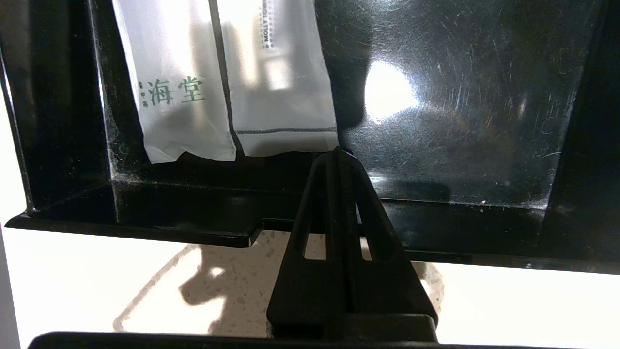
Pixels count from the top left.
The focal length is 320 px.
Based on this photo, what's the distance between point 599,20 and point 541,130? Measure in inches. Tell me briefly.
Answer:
From point 599,20 to point 541,130 it is 1.8in.
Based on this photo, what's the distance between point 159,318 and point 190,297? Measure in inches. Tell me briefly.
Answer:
From point 159,318 to point 190,297 it is 1.0in.
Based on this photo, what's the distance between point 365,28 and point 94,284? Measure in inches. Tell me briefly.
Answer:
From point 365,28 to point 94,284 it is 7.6in.
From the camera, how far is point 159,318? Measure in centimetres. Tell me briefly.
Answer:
Point 159,318 is at a depth of 17.8cm.
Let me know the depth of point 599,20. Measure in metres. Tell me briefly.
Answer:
From where the picture was taken, point 599,20 is about 0.124m away.
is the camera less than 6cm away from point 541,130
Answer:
No.
